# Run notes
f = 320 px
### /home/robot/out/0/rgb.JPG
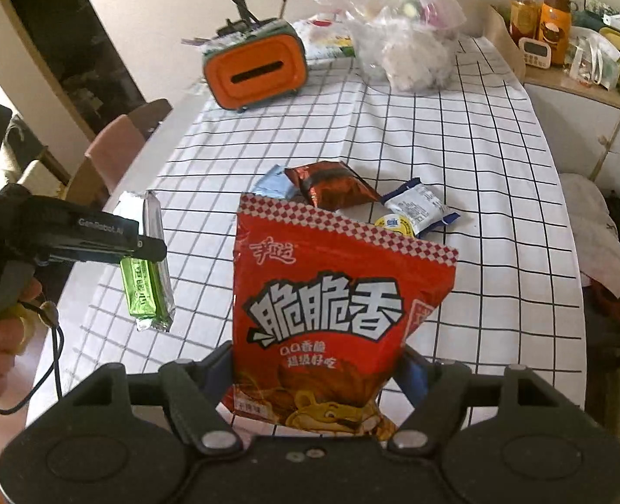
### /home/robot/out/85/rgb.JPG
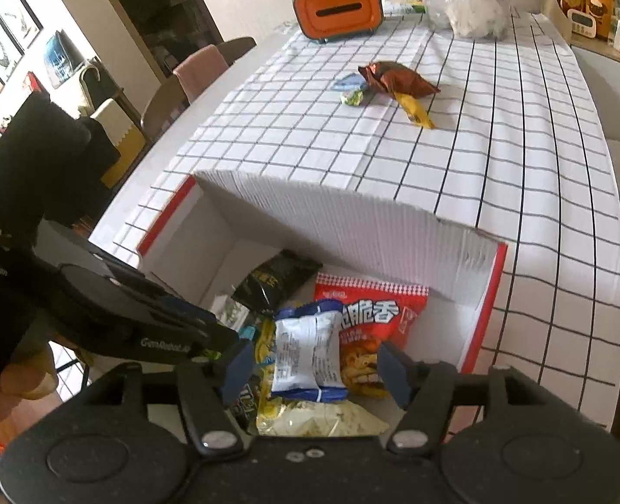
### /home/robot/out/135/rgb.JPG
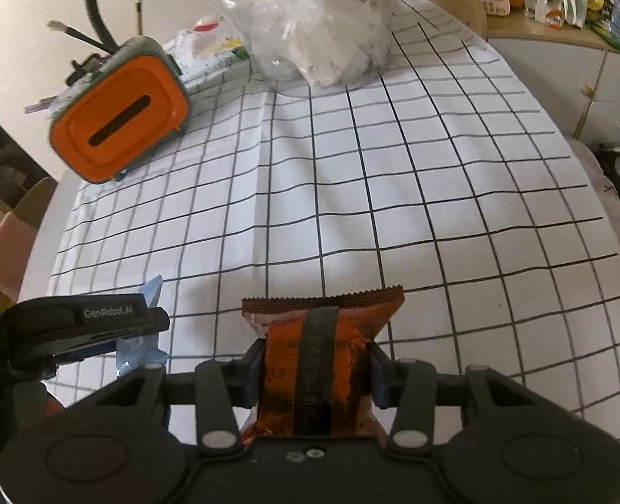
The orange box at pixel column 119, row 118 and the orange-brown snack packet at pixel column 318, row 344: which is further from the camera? orange box
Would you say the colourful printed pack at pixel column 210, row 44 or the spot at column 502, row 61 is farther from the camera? colourful printed pack at pixel column 210, row 44
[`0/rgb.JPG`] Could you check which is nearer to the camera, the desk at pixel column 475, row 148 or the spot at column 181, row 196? desk at pixel column 475, row 148
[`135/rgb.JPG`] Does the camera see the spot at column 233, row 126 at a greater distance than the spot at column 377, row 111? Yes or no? Yes.
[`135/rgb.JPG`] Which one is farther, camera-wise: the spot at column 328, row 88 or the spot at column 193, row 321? spot at column 328, row 88
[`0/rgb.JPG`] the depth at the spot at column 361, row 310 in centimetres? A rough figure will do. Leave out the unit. 11
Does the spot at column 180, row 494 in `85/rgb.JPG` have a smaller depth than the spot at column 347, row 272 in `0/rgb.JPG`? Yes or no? Yes.
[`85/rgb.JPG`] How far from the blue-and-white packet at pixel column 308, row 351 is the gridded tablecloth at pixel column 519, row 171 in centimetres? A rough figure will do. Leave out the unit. 31
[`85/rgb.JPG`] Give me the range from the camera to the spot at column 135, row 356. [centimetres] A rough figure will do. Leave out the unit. 12
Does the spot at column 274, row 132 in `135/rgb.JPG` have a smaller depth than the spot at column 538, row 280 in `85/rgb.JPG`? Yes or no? No.
